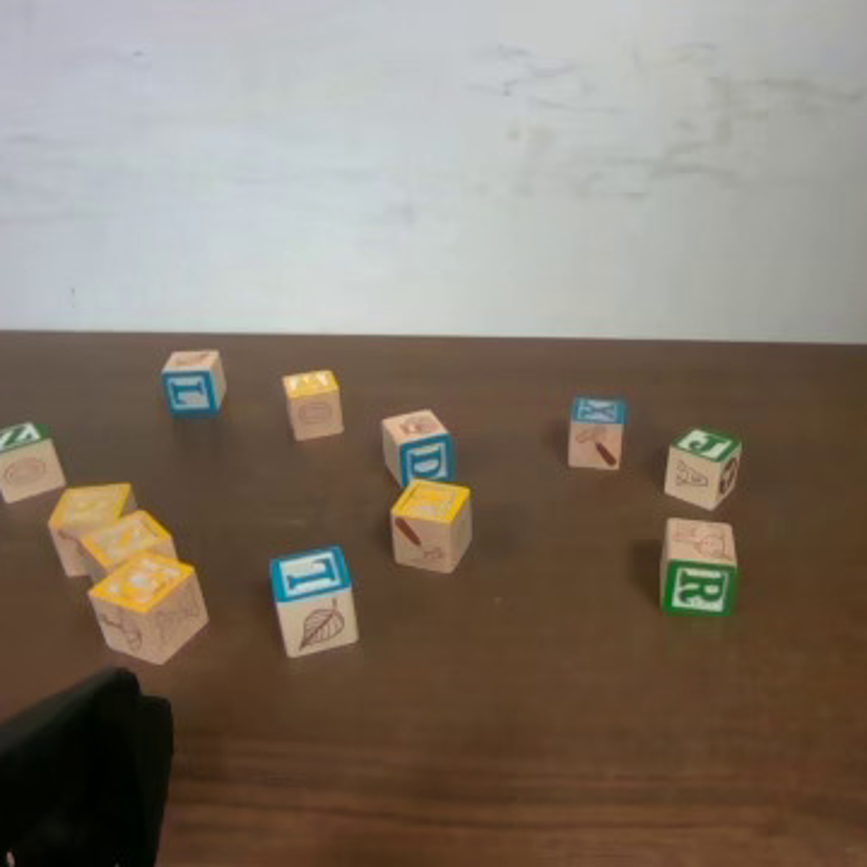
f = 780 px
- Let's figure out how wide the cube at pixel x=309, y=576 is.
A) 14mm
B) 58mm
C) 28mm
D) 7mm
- C)
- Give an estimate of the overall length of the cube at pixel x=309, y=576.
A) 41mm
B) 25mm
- A)
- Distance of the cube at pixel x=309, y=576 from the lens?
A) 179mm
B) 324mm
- B)
